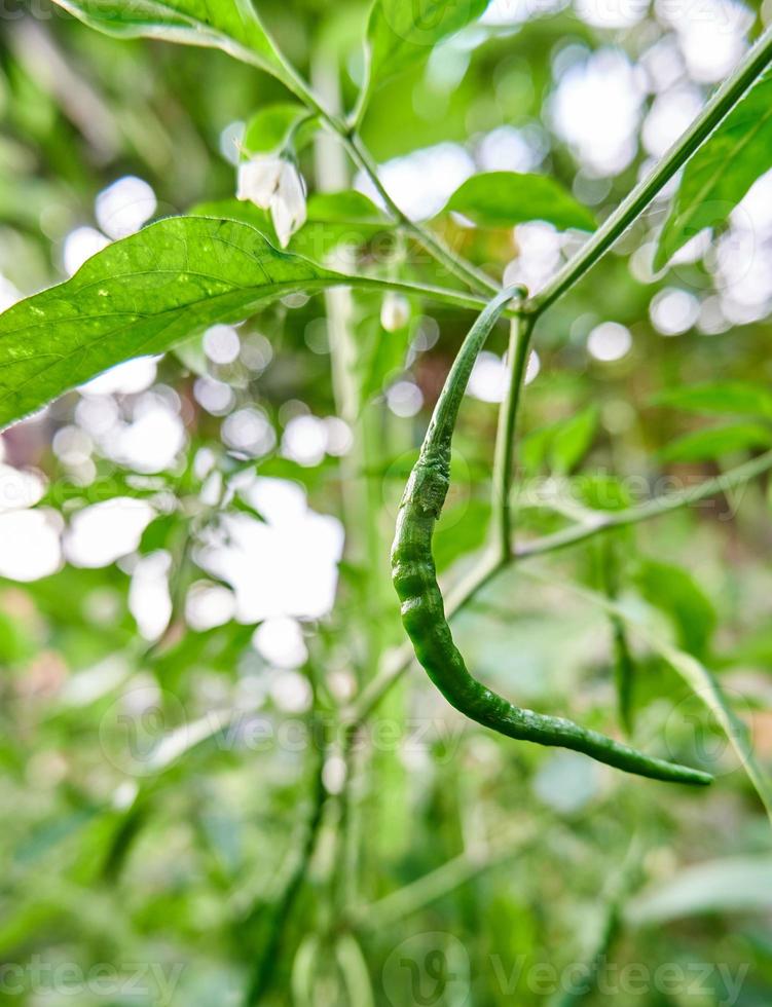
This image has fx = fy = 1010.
Operator: Calculate the distance from the plant stem seen at (508,435) to the white flower seen at (274,192). (Unit: m) Just the number.
Robot: 0.062
Operator: Calculate the distance from the point at (744,170) to the large green leaf seen at (518,201). (Unit: m) Just the number.
Robot: 0.046
Operator: Calculate the distance from the green leaf seen at (318,226) to the point at (451,671). (Unit: m) Just the number.
Robot: 0.107
